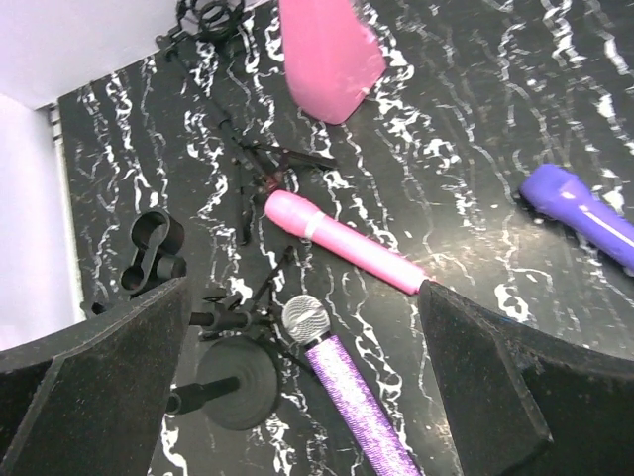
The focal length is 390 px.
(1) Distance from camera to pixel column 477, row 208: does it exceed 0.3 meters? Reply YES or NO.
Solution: YES.
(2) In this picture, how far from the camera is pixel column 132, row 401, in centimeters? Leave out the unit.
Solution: 10.1
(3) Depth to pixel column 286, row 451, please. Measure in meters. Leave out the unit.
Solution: 0.445
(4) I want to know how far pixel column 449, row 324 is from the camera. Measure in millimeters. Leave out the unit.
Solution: 119
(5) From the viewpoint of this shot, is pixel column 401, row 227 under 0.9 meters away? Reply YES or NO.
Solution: YES.
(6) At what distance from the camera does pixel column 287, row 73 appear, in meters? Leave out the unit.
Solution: 0.476
